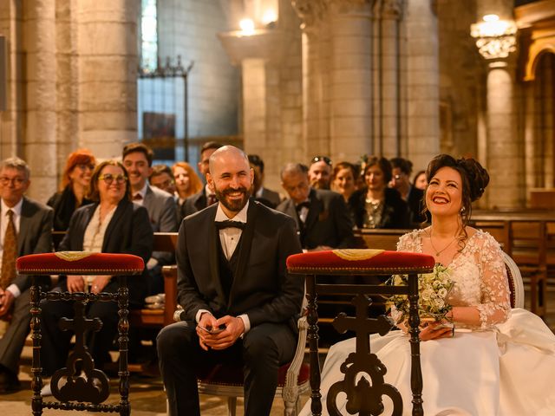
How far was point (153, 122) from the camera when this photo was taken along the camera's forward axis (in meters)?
28.9

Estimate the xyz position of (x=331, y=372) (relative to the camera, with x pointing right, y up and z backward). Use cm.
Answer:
(26, -78, -499)

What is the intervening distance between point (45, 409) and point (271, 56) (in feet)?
49.1

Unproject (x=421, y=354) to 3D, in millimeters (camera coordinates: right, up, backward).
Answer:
(657, -669, -4766)

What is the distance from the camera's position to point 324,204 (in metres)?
8.48

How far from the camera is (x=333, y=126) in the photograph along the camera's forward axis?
15.4 meters

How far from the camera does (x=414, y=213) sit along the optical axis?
11172 millimetres

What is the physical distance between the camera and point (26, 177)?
7707 millimetres

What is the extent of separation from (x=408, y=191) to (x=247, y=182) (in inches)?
266

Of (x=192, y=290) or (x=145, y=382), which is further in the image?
(x=145, y=382)

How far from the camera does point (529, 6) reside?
21.6 metres

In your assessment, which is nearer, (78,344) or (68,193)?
(78,344)

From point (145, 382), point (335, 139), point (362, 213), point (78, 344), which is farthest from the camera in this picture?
point (335, 139)

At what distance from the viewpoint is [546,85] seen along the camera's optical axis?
2456cm

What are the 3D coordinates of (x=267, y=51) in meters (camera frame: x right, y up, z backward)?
(-0.20, 3.10, -20.72)

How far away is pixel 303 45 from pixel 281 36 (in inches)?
145

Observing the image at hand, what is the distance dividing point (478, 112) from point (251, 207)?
19.9m

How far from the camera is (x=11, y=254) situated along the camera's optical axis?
759cm

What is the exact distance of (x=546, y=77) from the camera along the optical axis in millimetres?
24625

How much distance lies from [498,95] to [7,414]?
671 inches

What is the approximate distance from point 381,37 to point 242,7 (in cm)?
601

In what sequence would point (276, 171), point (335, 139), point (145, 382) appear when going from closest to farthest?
point (145, 382) → point (335, 139) → point (276, 171)
